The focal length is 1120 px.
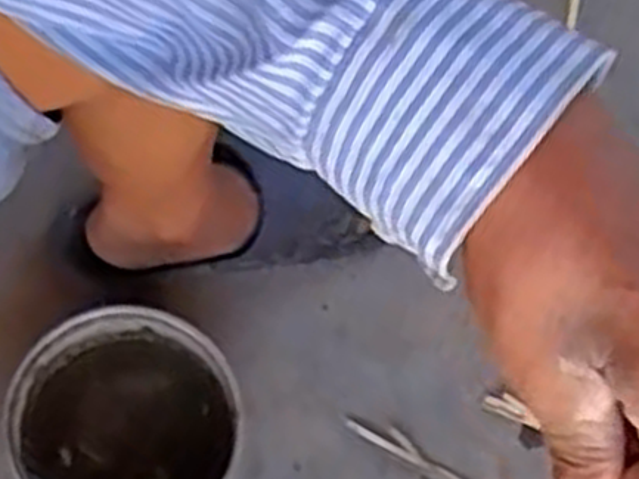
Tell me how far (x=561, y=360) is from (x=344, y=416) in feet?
1.731

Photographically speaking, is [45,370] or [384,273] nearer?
[45,370]

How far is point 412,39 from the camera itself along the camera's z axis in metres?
0.311

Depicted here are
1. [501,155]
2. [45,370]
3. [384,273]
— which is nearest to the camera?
[501,155]

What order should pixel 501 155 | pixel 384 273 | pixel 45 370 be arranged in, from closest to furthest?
pixel 501 155, pixel 45 370, pixel 384 273

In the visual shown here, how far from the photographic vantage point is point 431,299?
86.4cm

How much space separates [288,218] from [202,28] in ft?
1.632

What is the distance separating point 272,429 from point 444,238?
53.9 cm

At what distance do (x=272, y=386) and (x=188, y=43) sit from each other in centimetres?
52.2

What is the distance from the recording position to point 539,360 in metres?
0.325

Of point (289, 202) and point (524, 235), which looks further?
point (289, 202)

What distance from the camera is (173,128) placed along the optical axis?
1.996 feet

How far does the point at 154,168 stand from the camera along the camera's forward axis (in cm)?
62.1

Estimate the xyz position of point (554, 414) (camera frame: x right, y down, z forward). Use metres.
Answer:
(0.068, 0.051, 0.333)

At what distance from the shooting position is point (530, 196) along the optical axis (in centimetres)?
31.0

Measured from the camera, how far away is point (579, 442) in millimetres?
337

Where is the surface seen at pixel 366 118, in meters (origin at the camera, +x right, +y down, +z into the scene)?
(0.013, -0.034, 0.323)

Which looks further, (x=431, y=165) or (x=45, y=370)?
(x=45, y=370)

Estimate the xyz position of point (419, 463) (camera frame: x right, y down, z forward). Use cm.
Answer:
(7.3, 16.5, 82.9)

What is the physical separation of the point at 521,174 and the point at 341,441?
1.802 feet

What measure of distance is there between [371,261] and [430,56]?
56.3cm

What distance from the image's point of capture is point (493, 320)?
32.8cm

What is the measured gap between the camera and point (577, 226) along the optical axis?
306 mm
